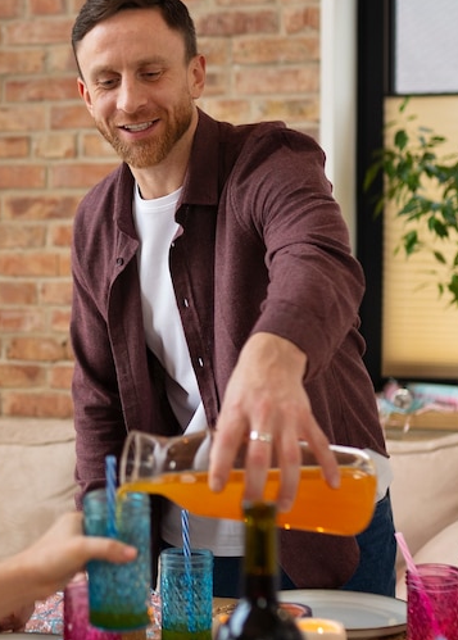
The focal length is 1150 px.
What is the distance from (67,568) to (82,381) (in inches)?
43.3

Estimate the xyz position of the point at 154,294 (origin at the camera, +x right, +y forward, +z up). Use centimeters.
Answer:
(-13, 204, 5)

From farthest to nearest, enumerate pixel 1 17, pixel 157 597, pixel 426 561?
pixel 1 17
pixel 426 561
pixel 157 597

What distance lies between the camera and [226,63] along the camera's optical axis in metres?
3.34

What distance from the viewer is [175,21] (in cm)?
202

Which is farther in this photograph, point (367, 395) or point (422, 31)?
point (422, 31)

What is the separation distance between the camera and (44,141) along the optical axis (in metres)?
3.47

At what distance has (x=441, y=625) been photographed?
138 cm

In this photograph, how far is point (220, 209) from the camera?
6.41ft

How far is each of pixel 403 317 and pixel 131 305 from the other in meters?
1.86

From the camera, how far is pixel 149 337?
81.2 inches

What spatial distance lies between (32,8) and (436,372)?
5.56ft

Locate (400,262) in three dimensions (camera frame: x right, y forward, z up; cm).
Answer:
(55, 372, 19)

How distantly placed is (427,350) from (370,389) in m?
1.75

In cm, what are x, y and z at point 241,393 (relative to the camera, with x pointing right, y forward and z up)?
(1, 113, -7)

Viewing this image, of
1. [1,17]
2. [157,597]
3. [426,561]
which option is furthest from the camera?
[1,17]

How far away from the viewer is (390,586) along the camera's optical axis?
2.07 meters

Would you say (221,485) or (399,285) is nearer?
(221,485)

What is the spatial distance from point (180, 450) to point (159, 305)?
889 millimetres

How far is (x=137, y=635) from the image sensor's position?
1497 millimetres

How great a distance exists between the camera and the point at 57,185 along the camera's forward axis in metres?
3.47

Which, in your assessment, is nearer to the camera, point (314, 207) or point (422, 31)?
point (314, 207)

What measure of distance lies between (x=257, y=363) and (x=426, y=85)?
8.90 feet
